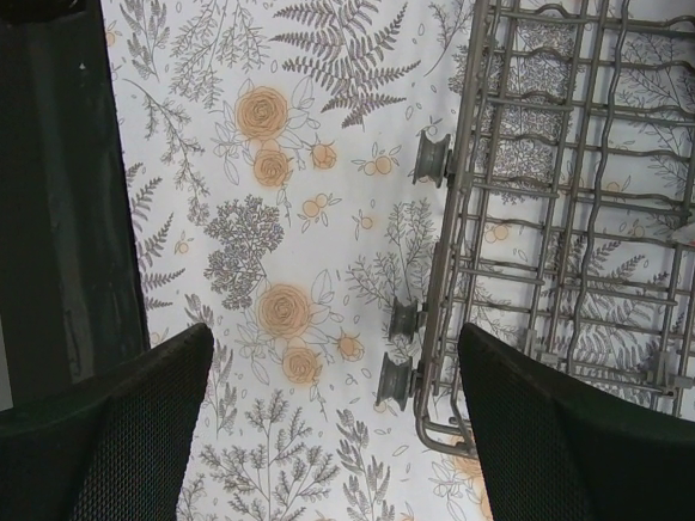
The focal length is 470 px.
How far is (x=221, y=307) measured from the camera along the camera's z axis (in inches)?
13.77

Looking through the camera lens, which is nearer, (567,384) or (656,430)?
(656,430)

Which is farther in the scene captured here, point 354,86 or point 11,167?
point 11,167

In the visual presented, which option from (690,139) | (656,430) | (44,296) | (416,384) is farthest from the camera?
(44,296)

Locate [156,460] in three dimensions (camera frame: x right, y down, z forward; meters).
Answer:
(-0.043, 0.045, 0.102)

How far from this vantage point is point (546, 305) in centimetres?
32.3

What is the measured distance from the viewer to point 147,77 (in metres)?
0.36

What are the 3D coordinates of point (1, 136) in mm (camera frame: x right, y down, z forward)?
(-279, -100, 372)

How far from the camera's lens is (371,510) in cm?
33.6

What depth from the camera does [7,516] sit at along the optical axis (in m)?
0.06

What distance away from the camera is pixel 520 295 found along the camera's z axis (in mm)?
326

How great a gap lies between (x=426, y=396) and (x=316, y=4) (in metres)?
0.28

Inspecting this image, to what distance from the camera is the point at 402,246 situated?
0.34 metres

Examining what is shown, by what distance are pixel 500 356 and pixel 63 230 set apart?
1.201 feet

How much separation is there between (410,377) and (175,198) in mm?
227

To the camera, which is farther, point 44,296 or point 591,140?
point 44,296

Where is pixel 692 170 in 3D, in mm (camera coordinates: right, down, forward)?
(225, -59, 310)

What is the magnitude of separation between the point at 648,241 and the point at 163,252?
339 mm

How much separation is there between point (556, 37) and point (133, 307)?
36.3 cm

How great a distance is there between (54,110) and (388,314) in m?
0.31

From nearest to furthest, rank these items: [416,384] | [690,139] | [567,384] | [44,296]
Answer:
[567,384]
[416,384]
[690,139]
[44,296]

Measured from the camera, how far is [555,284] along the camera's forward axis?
12.70 inches

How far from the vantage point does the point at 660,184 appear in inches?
12.44
